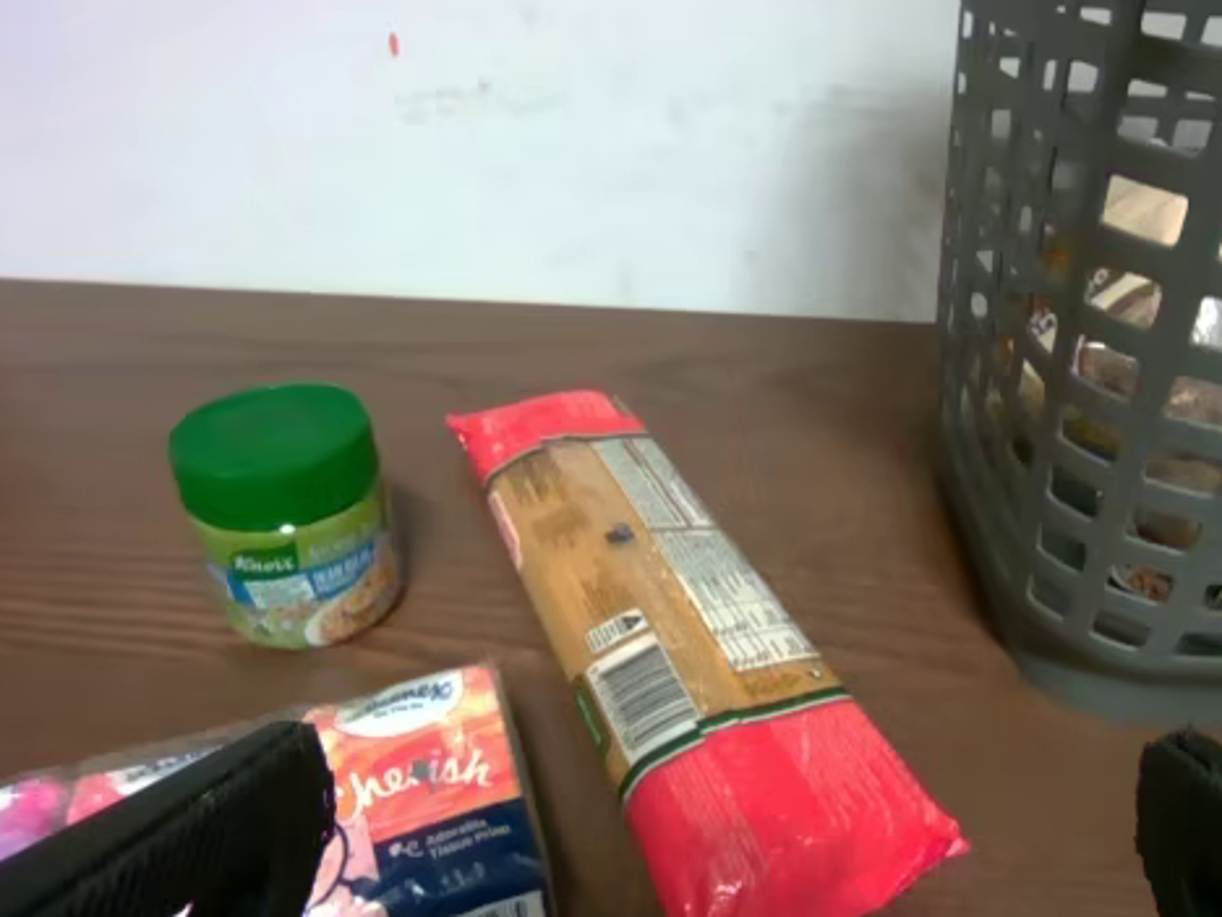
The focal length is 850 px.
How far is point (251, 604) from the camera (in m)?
0.30
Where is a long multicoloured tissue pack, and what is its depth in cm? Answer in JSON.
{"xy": [434, 866], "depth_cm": 20.1}
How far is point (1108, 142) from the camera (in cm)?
21.9
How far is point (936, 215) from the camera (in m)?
0.58
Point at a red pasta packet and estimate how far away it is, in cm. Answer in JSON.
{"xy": [789, 826], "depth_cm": 23.8}
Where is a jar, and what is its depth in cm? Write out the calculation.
Location: (272, 445)
Endpoints: (258, 387), (315, 645)
Size in the image = sqrt((315 - 258)**2 + (645 - 387)**2) = 264 px
Actual size ~ 9.9 cm
Depth = focal length * actual size / size in the image = 850 * 9.9 / 264 = 31.9 cm
